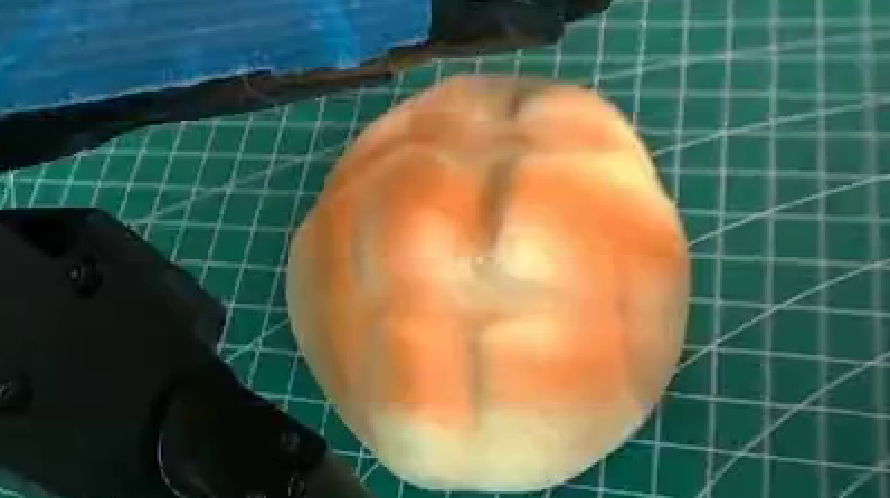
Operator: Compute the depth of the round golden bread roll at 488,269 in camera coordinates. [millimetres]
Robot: 131 millimetres
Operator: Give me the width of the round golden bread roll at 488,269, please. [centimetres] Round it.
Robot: 7 centimetres
